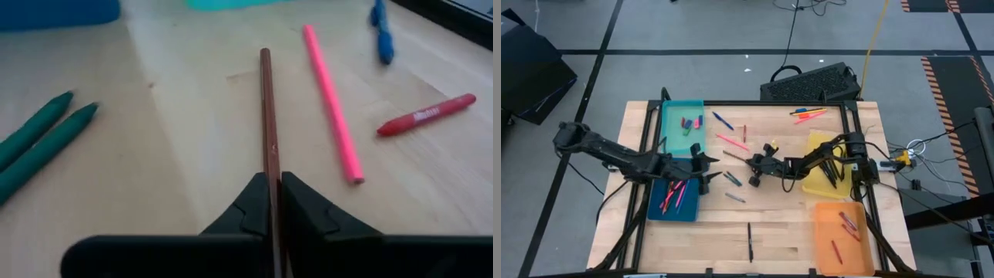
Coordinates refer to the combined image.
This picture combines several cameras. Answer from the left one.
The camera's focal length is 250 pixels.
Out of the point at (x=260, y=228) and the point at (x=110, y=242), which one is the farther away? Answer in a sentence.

The point at (x=260, y=228) is the farther one.

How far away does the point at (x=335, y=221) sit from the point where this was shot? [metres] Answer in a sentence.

That's 0.064 m.

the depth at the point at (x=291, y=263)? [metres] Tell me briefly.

Roughly 0.083 m.

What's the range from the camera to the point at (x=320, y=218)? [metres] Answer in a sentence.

The point at (x=320, y=218) sits about 0.066 m away.

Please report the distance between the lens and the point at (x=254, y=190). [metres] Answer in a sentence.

I'd estimate 0.085 m.

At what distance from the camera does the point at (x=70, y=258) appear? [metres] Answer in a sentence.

It's 0.036 m away.

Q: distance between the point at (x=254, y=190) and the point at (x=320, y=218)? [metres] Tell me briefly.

Straight line: 0.026 m.

